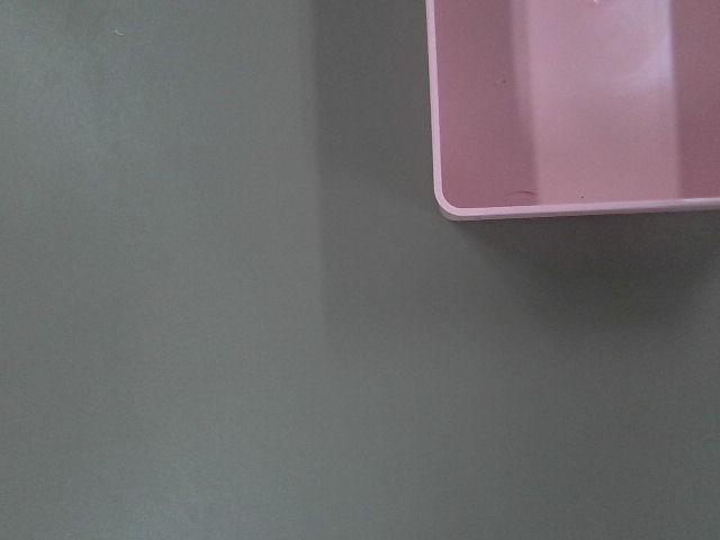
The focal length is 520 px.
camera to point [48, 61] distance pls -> Roughly 40.4 centimeters.
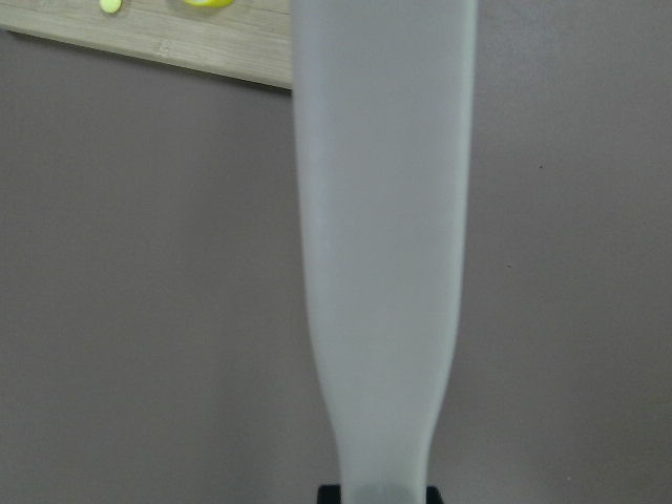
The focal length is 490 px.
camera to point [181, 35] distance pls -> Roughly 47.3 centimeters.
